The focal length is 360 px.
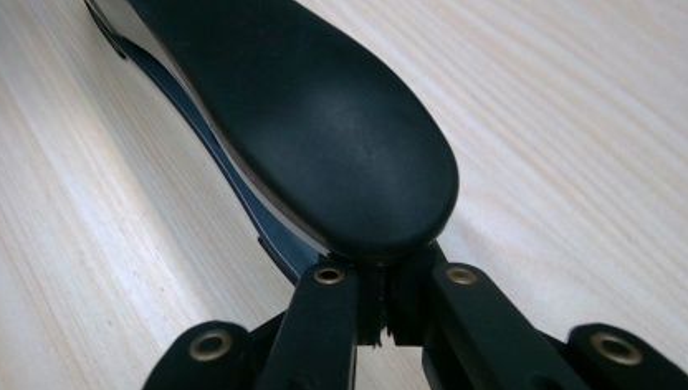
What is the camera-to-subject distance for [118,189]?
0.170m

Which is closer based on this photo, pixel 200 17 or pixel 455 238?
pixel 200 17

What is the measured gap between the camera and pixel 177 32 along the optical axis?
10.1 centimetres

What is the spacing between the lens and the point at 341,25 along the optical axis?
207 mm

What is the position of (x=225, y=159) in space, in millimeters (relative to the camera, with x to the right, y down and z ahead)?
(-57, -17, 173)

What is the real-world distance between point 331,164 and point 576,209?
0.469 ft

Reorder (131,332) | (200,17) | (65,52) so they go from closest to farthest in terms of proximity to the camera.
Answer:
(200,17) < (131,332) < (65,52)

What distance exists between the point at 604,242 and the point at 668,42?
13.4cm

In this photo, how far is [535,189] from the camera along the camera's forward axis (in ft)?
0.569

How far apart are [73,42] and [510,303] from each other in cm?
25.1

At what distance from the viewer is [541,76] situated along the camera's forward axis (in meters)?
0.197

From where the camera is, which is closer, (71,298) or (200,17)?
(200,17)

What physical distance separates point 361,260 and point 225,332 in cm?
3.2

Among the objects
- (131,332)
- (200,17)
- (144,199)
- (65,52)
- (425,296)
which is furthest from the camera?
(65,52)

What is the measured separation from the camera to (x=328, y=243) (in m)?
0.080

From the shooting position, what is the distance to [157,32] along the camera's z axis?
10.3 centimetres

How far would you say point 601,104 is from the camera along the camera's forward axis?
0.191 metres

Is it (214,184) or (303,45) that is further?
(214,184)

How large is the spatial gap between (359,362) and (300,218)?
0.296 feet

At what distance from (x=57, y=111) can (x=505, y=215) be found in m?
0.232

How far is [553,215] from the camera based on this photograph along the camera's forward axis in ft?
0.554

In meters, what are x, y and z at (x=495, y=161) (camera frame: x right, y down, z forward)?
(0.075, -0.017, 0.179)

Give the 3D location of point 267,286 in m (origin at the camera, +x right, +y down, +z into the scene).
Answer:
(-0.033, 0.040, 0.156)
